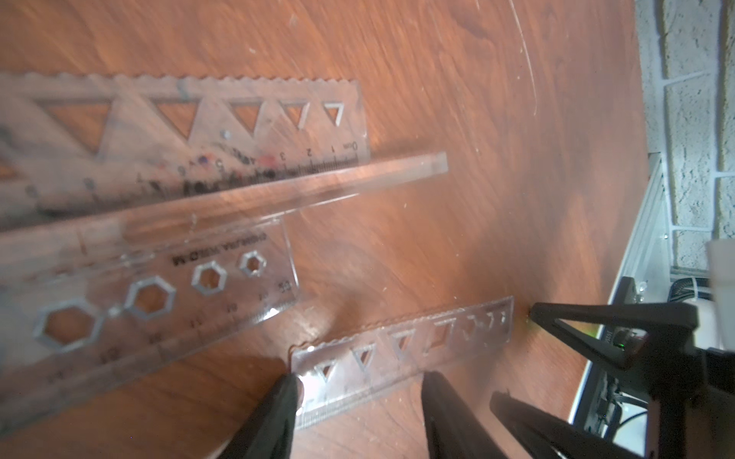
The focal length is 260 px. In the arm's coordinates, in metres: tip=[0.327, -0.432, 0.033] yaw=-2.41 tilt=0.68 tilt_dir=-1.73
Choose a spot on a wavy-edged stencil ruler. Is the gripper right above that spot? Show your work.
Wavy-edged stencil ruler: at (118, 142)
Going straight down, the gripper lands at: (344, 359)
Gap right in the image ≈ -0.066 m
Gap up in the image ≈ 0.074 m
Image right, in the arm's axes = (cos(yaw), sin(yaw)) = (cos(-2.41), sin(-2.41)) = (-0.744, -0.668)
Image up, in the arm's axes = (-sin(yaw), cos(yaw)) = (0.668, -0.744)
Move = gap right * image right + gap up * image up = -0.066 * (-0.744, -0.668) + 0.074 * (0.668, -0.744) = (0.099, -0.011) m
New position = tip + move = (0.327, -0.432) + (0.099, -0.011) = (0.426, -0.443) m
Length of the move = sqrt(0.099^2 + (-0.011)^2) = 0.100 m
Lined up (within 0.02 m)? 0.100 >= 0.02, so no
